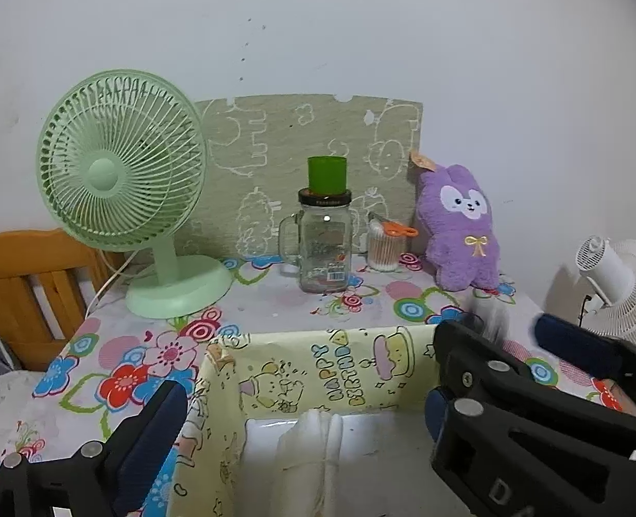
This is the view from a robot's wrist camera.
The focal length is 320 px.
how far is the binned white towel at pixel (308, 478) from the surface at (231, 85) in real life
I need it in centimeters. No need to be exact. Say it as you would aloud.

Fifty-three centimetres

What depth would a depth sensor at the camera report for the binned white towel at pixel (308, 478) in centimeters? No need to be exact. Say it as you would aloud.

Thirteen centimetres

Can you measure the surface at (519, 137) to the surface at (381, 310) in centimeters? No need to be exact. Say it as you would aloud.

Forty-seven centimetres

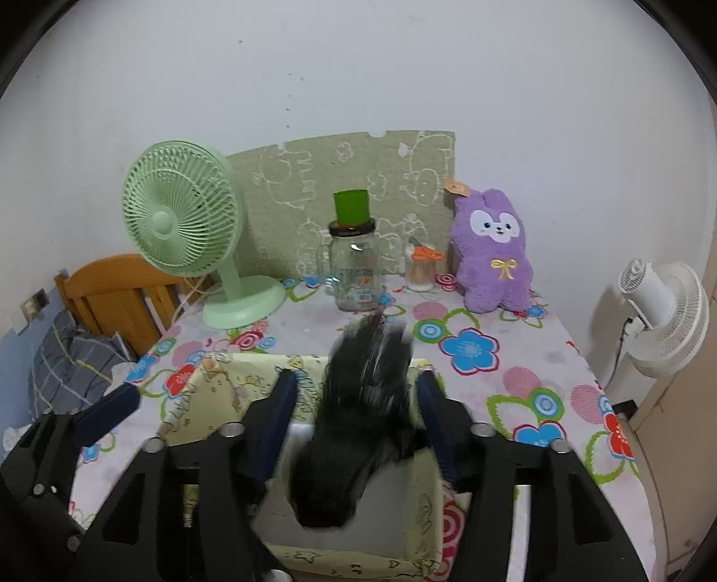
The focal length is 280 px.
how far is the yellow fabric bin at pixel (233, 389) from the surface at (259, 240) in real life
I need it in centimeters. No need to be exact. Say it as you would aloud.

Forty centimetres

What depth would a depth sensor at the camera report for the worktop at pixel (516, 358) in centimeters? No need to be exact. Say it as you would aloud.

Thirty-two centimetres

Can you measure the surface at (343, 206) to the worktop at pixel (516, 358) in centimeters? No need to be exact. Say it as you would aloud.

Thirty-two centimetres

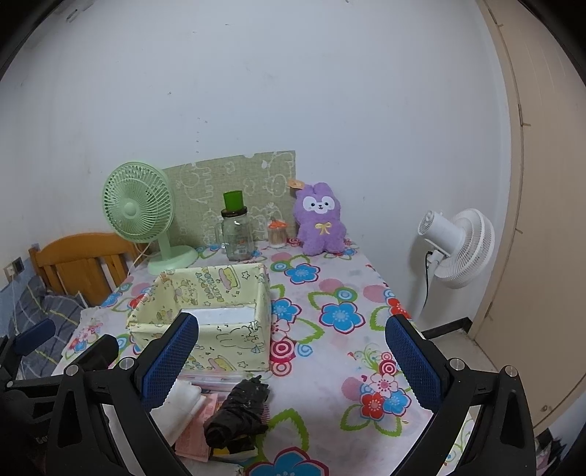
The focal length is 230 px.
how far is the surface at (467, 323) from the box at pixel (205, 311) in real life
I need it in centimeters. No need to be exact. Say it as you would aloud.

One hundred forty-eight centimetres

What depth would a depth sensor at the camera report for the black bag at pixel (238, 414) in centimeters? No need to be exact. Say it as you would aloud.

Seventeen centimetres

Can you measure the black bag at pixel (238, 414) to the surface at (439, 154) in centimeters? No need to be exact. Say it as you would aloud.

Ninety-five centimetres

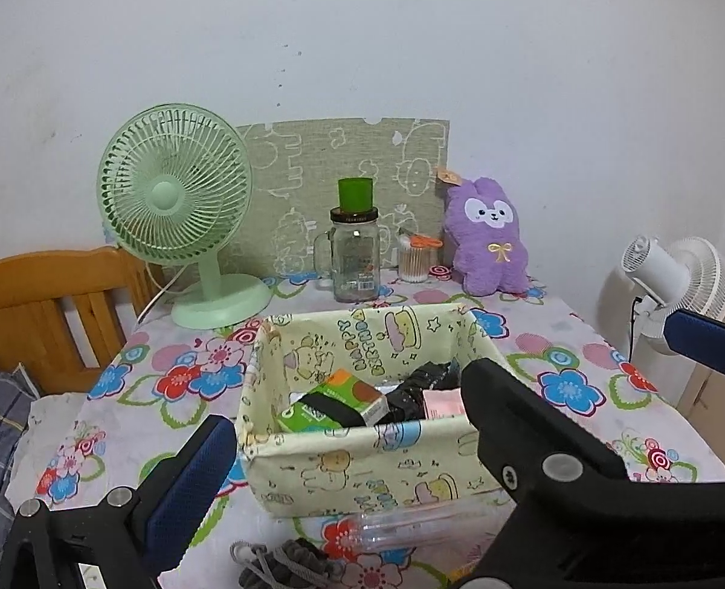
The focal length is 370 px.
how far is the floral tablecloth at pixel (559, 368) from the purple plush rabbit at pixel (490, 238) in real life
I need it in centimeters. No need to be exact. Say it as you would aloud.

Twenty-six centimetres

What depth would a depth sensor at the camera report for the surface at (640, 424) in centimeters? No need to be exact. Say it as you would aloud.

Thirty centimetres

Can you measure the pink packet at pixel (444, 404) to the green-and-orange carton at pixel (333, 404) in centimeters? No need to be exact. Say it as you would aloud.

Ten centimetres

